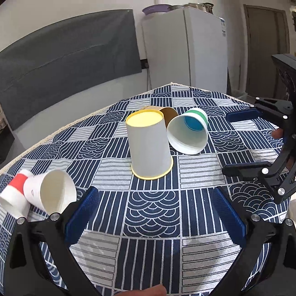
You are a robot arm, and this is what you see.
<question>Pick the nearer of the surface at (57, 53) and the blue patterned tablecloth seen at (155, 216).</question>
<answer>The blue patterned tablecloth seen at (155, 216)</answer>
<question>closer one? the surface at (67, 128) / the surface at (157, 183)</question>
<answer>The surface at (157, 183)</answer>
<question>For this image, determine the depth of the surface at (217, 251). Measure in cm.</question>
<answer>11.3 centimetres</answer>
<question>How far does the surface at (76, 135) lie from the point of view of this shot? Measure in cm.</question>
<answer>36.7 centimetres</answer>
<question>Can you tell how far the surface at (222, 132) is from the camera? Measure in cm.</question>
<answer>28.6 centimetres</answer>
<question>Depth of the surface at (190, 198) from the viewer? Measure in cm.</question>
<answer>17.9 centimetres</answer>
